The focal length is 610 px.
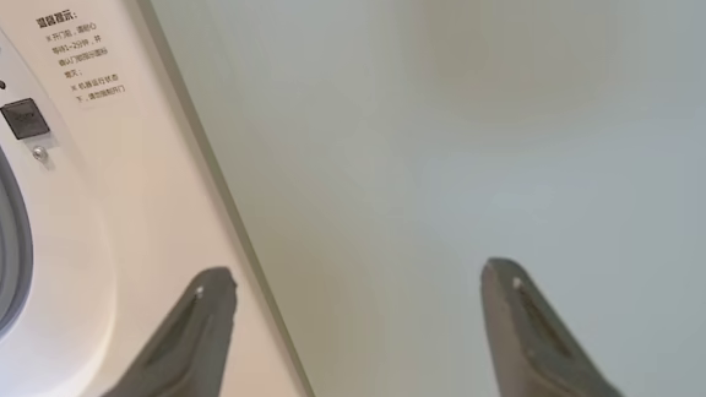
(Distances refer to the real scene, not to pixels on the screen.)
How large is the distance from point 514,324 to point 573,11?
0.23 m

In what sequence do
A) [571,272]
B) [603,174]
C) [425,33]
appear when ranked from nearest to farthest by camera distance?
[425,33], [603,174], [571,272]

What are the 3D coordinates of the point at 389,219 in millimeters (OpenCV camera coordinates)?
(22, 13, 348)

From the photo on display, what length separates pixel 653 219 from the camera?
0.33m

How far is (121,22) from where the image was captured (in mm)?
299

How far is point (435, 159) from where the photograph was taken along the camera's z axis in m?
0.32

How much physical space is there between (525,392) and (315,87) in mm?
245

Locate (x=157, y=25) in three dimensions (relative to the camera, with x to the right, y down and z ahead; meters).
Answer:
(-0.097, -0.086, 0.298)

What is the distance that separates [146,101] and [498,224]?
8.15 inches

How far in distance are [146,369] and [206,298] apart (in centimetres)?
1.5

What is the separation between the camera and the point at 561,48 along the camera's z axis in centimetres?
28.7

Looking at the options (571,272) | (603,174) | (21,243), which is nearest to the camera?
(603,174)

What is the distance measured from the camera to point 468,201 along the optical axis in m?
0.34

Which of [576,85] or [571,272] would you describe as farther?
[571,272]

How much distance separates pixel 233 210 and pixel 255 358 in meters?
0.12

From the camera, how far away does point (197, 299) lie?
3.69 inches

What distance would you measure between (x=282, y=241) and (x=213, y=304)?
27.1 cm

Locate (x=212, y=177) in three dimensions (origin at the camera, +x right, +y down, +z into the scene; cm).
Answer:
(-8.1, -1.2, 34.8)

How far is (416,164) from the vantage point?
0.33 m

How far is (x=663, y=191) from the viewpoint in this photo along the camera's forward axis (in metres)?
0.32

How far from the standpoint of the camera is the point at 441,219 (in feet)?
1.13

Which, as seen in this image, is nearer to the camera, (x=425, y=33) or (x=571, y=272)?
(x=425, y=33)

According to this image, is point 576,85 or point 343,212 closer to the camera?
point 576,85
